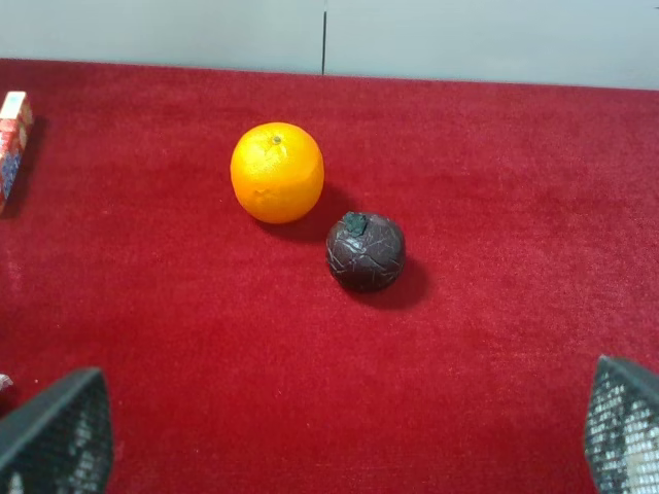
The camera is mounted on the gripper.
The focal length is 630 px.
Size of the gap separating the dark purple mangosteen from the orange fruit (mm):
39 mm
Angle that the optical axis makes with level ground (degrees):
49 degrees
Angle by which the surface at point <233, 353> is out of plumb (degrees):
90 degrees
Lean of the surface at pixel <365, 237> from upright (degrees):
76 degrees
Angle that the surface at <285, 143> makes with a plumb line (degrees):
82 degrees
